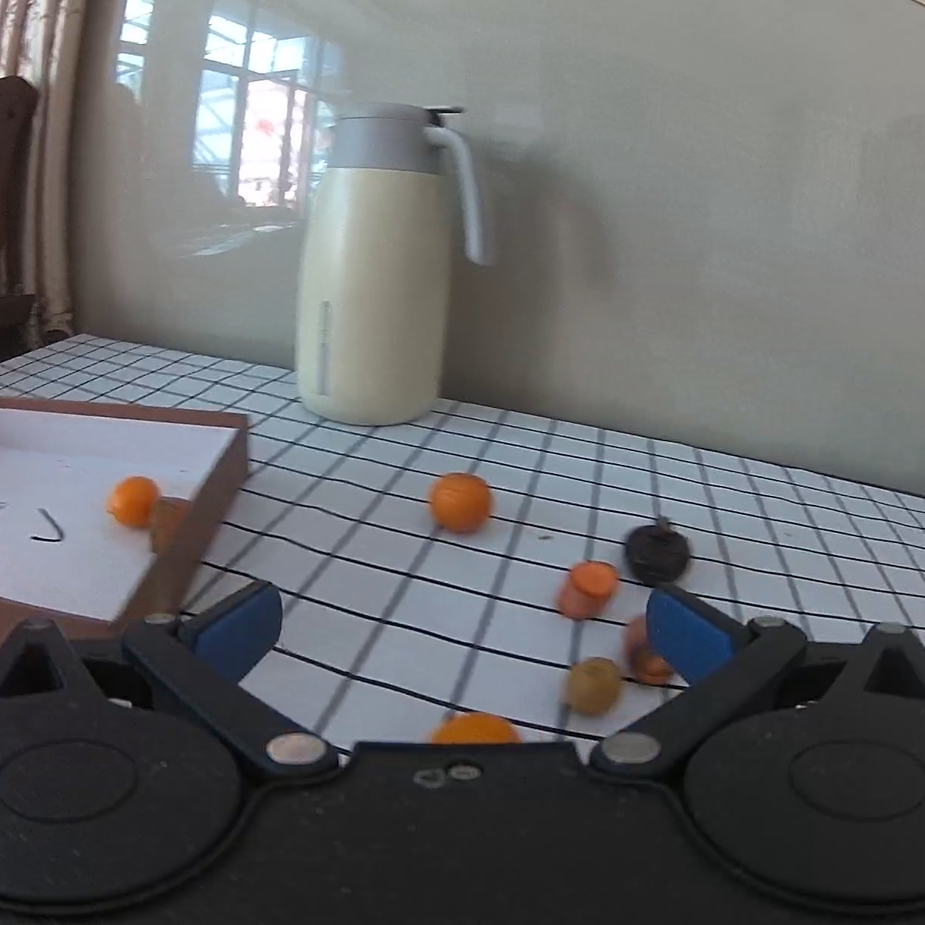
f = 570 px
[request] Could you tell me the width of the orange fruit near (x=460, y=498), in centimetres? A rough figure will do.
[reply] Maybe 4 cm.
